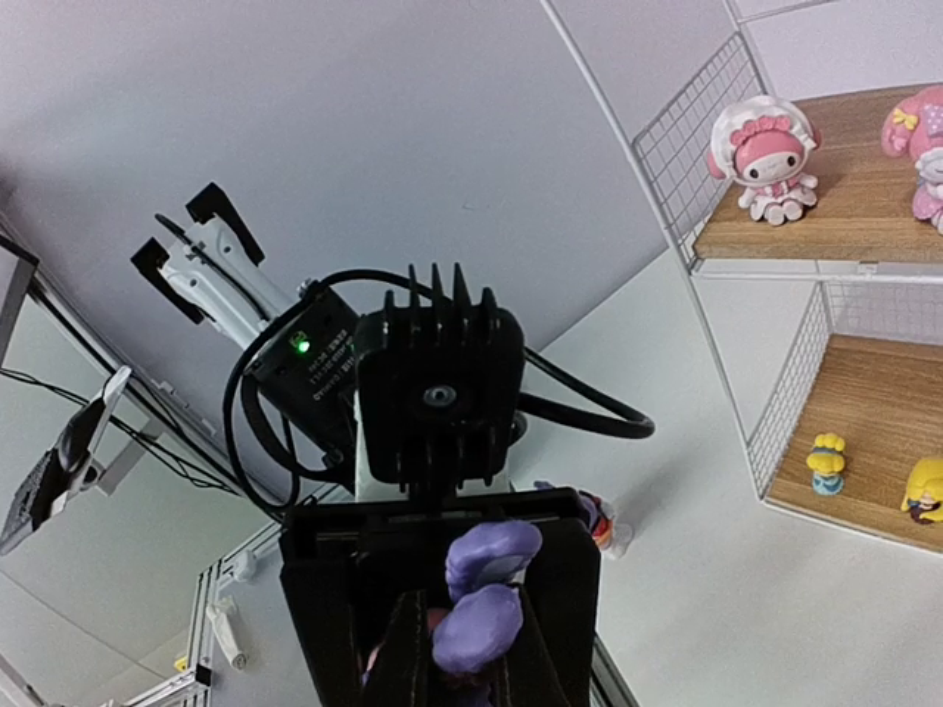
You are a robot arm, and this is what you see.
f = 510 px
Prompt: If horizontal pixel positions are counted from the image's left edge, is the bunny seen at (763, 139)'s value smaller or larger than the gripper's?
Response: Larger

Prompt: Which vertical edge of the frame is the closest one to the bottom shelf board seen at (875, 396), left or right?
Response: Right

